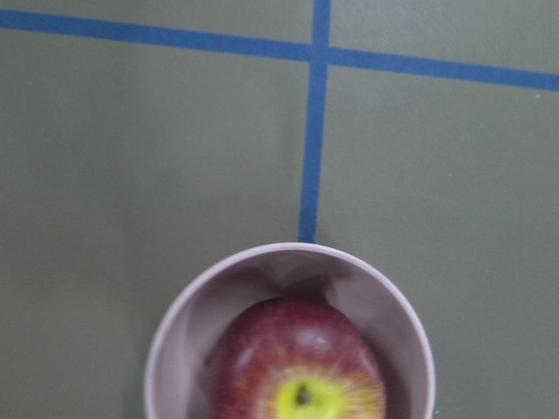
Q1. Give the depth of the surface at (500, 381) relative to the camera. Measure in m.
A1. 0.237 m.

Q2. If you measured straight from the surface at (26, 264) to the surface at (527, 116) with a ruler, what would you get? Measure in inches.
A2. 11.6 in.

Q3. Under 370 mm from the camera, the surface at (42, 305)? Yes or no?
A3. Yes.

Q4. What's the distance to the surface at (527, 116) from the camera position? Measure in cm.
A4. 24.0 cm.

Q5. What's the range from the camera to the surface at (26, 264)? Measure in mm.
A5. 215 mm.

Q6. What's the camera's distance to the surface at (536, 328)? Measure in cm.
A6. 23.9 cm.

